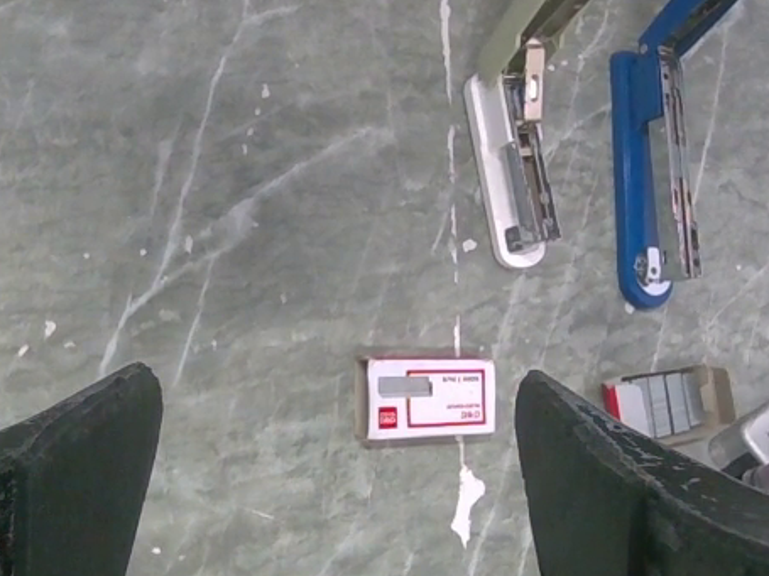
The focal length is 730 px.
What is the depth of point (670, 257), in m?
0.401
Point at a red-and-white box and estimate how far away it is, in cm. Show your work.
Pixel: (428, 396)
Endpoints: (425, 358), (425, 438)
Apparent size = 438 − 358 = 80 px
Actual size ≈ 3.7 cm
Depth = focal length × actual size / apparent size = 730 × 3.7 / 80 = 33.8 cm
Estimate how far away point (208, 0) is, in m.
0.338
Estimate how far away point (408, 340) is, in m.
0.362
